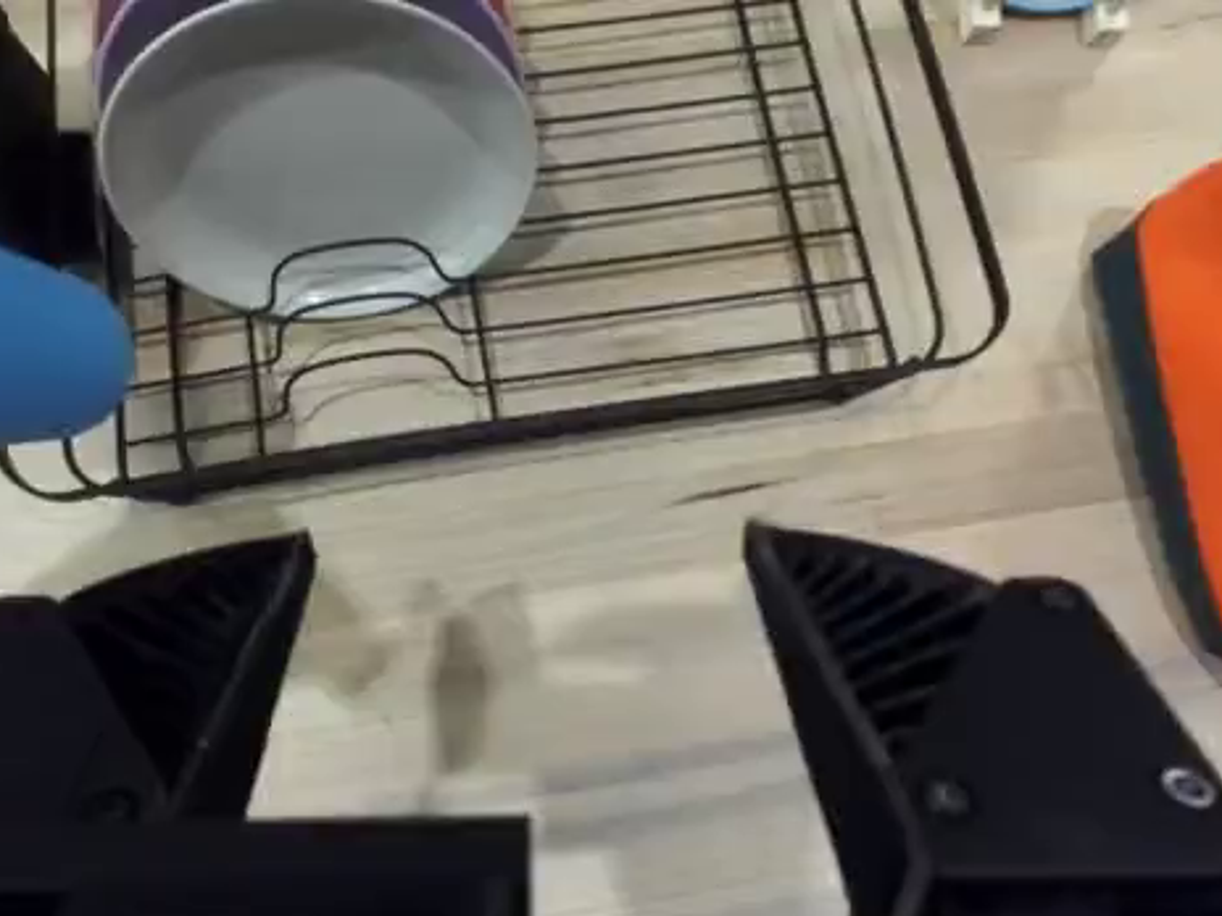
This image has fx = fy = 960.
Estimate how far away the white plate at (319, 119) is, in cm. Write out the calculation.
Actual size ≈ 17.5 cm
Edge pixels: (98, 159), (535, 159)
Size in the image = 535 - 98 = 437 px
Depth = focal length * actual size / size in the image = 960 * 17.5 / 437 = 38.4 cm
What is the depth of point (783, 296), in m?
0.48
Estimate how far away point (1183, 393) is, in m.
0.44
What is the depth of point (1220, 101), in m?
0.51
